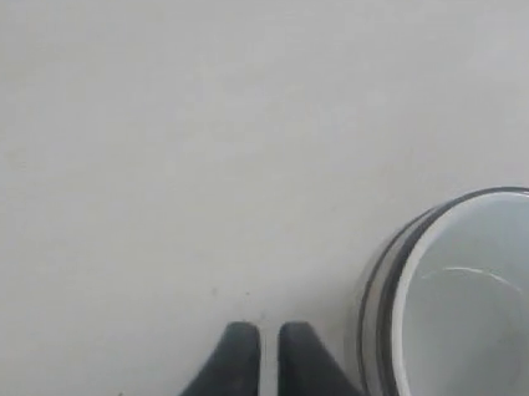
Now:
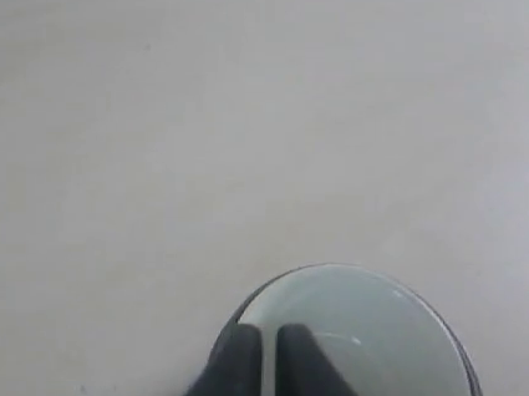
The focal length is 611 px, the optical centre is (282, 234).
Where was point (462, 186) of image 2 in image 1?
out of view
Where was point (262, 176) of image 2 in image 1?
[428, 44]
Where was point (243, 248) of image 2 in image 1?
[398, 138]
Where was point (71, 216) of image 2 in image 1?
[202, 74]
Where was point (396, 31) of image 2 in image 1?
out of view
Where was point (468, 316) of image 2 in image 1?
out of view
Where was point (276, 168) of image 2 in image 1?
[447, 36]
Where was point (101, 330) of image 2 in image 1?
[233, 222]
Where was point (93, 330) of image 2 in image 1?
[225, 221]
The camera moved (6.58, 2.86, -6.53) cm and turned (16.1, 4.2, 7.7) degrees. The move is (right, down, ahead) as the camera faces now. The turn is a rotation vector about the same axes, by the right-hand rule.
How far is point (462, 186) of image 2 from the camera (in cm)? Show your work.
Match in image 1: out of view, so can't triangulate
Depth by eye ≈ 50.0 cm
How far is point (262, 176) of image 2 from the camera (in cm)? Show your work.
Match in image 1: (428, 44)
Lens distortion: small
With the camera's turn undone = (428, 44) rotated by (-16.1, -4.2, -7.7) degrees = (362, 209)
Disparity in x = 362 − 262 = 100 px
Pixels from centre = 362 − 282 = 80 px
Depth = (focal length × move right − pixels from centre × move ahead) / disparity = (611 × 6.58 − 80 × (-6.53)) / 100 = (4020.38 − (-522.4)) / 100 = 4542.78 / 100 = 45.4 cm
